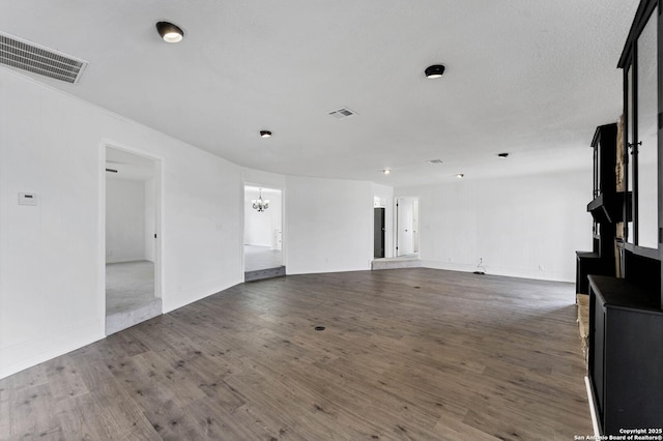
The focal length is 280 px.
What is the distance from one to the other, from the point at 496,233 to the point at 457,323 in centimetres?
489

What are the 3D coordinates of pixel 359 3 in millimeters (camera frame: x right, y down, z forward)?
(162, -1236, 1615)

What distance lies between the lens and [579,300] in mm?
3658

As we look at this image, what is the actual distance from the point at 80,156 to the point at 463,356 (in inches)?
181

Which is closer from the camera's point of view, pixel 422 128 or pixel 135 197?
pixel 422 128

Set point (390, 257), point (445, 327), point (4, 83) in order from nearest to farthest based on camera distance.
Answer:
point (4, 83), point (445, 327), point (390, 257)

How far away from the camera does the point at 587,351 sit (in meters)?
2.43

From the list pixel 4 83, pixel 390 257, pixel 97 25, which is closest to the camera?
pixel 97 25

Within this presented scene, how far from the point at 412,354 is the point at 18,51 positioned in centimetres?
426

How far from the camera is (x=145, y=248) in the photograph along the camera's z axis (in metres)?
8.65

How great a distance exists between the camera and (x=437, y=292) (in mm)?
5703

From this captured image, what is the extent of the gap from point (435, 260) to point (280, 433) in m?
7.88

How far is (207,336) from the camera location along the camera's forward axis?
3396mm

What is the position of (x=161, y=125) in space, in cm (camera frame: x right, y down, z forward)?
(-225, -125, 375)

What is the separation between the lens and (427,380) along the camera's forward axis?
2.48 m

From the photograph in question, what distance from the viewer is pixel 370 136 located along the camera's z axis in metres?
4.05

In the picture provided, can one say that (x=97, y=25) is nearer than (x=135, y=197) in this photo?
Yes

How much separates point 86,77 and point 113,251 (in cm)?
711

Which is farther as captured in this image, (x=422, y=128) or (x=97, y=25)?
(x=422, y=128)

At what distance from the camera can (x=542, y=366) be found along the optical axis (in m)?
2.71

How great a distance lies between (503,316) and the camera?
4.20 metres

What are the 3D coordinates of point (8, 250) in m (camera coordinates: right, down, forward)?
(-2.85, 0.26, 2.51)

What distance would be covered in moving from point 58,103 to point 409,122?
3.79 m
